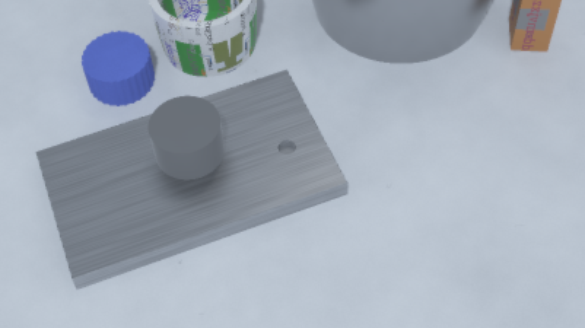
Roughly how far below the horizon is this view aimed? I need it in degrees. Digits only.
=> 55
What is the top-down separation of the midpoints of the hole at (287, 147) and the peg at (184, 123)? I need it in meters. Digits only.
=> 0.050
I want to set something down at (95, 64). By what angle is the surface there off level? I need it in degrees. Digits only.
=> 0
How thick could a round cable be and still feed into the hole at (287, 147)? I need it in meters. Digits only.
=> 0.009
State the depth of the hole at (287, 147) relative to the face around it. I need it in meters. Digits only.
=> 0.004
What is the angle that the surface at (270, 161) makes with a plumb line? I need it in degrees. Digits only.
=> 90
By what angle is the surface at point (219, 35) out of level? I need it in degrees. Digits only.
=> 88
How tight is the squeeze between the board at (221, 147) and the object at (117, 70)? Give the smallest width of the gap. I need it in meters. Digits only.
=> 0.019
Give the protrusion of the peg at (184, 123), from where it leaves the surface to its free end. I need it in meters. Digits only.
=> 0.023
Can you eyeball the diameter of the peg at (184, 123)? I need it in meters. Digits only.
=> 0.036
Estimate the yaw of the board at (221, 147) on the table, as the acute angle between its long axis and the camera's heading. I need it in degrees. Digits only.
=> 71
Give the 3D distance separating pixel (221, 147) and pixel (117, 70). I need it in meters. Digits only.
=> 0.079
